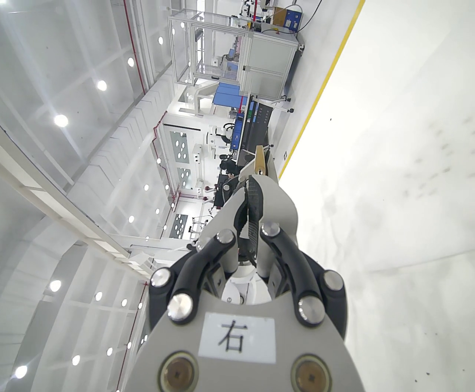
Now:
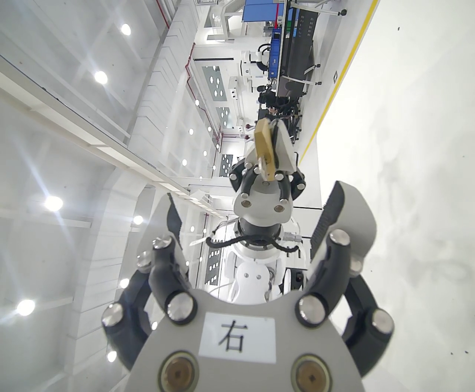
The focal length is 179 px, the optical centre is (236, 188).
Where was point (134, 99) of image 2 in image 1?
[91, 147]
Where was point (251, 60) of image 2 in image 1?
[216, 133]
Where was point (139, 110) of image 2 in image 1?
[93, 159]
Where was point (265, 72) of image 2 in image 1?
[228, 144]
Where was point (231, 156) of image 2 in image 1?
[185, 216]
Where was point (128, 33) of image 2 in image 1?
[103, 89]
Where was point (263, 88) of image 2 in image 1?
[225, 157]
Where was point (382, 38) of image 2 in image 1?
[319, 127]
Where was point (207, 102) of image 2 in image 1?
[169, 162]
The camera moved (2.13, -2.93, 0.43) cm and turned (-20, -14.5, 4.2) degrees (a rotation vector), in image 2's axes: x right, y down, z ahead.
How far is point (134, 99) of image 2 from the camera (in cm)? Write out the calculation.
In image 1: (91, 147)
Lens distortion: too large to triangulate
Estimated depth ~ 363.4 cm
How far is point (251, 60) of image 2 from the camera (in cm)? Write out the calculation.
In image 1: (216, 133)
Lens distortion: small
With the camera's turn undone = (216, 133) rotated by (20, 14.5, -4.2) degrees = (255, 53)
Shift in y = 53 - 60 = -7 px, too small to triangulate
Estimated depth ~ 339.6 cm
